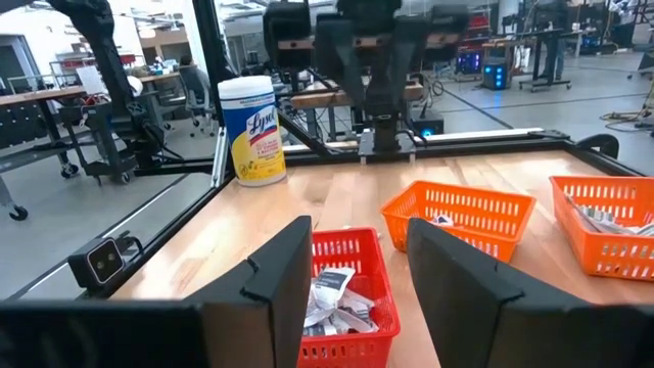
Operator: How distant is the red basket at (345, 248) from the gripper fingertips? Measure in centimetres.
Robot: ~27.3 cm.
